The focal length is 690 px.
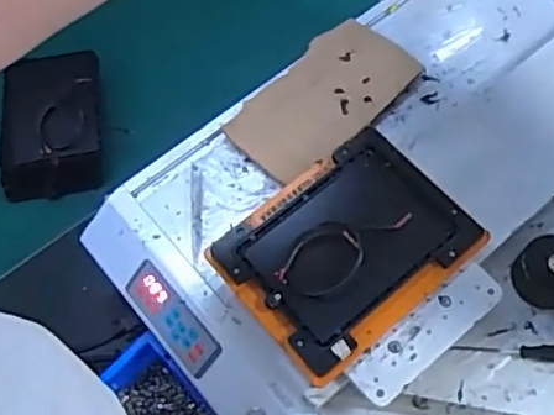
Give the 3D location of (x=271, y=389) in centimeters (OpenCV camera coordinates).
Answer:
(-0.5, 15.8, 60.2)

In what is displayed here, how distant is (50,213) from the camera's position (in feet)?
3.013

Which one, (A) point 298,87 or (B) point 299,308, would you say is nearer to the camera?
(B) point 299,308

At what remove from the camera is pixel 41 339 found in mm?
422

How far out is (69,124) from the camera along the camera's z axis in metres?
0.903

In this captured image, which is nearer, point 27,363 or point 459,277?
point 27,363

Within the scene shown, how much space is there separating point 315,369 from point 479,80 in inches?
14.57

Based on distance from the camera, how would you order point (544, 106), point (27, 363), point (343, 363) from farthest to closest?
1. point (544, 106)
2. point (343, 363)
3. point (27, 363)

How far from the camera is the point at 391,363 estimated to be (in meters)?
0.567

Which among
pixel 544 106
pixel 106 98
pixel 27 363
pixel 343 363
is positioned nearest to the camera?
pixel 27 363

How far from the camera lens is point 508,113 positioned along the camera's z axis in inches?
27.73

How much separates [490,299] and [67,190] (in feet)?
1.836

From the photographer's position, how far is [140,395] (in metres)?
0.729

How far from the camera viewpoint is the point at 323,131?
710mm

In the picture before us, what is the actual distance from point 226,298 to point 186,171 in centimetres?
14.5

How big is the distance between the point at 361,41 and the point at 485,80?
139 mm

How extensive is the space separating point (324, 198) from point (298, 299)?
0.099m

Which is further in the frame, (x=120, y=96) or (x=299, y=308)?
(x=120, y=96)

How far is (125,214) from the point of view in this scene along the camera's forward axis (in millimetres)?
687

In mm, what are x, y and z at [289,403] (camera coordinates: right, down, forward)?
(11, 169, 597)

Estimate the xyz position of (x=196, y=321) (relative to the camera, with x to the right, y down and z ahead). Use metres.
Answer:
(-0.075, 0.106, 0.643)

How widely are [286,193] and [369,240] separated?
0.089m

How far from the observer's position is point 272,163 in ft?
2.300
